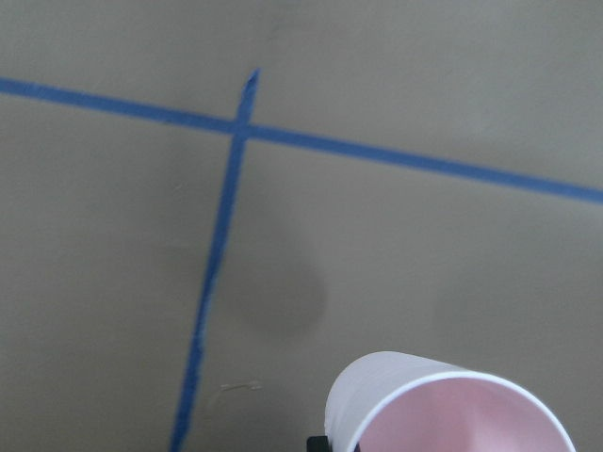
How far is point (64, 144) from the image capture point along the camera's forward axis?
28.2 centimetres

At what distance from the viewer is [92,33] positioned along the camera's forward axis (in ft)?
0.94

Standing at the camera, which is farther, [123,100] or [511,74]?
[511,74]

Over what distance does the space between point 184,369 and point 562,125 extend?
0.31 metres

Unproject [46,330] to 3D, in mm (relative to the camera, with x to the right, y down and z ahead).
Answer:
(-161, 64, 275)

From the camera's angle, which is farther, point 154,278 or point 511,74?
point 511,74

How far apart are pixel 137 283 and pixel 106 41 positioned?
0.526 ft

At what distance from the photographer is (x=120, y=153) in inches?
11.22

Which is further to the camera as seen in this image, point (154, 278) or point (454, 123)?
point (454, 123)

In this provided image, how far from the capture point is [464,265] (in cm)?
30.1

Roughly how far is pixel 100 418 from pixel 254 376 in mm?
100

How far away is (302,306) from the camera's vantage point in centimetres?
29.0

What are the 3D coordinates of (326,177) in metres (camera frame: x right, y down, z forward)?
(0.017, -0.035, 0.296)

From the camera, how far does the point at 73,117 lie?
284 mm

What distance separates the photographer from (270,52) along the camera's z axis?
0.30 metres

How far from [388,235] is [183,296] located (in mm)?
142

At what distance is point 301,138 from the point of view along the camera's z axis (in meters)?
0.30

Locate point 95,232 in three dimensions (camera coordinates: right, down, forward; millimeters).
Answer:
(-132, 2, 281)

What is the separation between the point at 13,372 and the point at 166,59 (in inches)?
8.73

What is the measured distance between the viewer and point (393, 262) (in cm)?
29.7

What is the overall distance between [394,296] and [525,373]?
10.6cm
